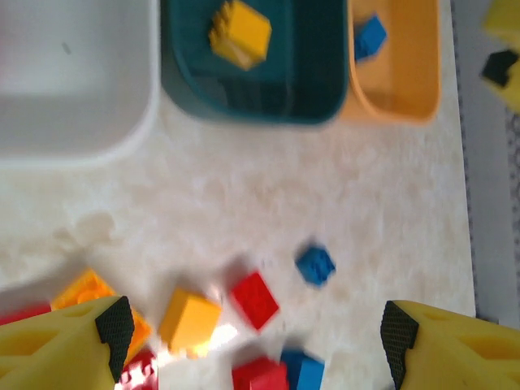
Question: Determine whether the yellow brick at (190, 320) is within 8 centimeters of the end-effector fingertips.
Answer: Nope

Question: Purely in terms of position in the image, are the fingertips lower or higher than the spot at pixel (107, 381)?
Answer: Higher

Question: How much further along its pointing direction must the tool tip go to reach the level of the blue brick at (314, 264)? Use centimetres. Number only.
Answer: 19.3

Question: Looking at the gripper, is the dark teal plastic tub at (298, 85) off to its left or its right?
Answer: right

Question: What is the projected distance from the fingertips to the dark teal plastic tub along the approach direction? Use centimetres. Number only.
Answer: 27.3

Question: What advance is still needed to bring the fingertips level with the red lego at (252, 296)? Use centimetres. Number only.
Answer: 14.6

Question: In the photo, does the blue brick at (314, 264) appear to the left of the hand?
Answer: Nope

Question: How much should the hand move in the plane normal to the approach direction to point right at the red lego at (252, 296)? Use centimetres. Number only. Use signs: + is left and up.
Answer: (0.4, -12.9)

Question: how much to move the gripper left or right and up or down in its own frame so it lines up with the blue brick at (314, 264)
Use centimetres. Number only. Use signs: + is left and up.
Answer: (-5.9, -13.1)

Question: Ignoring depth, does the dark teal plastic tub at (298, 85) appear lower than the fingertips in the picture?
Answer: Nope

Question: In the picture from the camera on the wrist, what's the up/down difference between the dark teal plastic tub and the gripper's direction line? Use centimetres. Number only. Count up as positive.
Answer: 3.2

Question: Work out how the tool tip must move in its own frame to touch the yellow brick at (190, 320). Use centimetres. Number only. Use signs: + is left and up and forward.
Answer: (5.0, -11.6, 10.5)

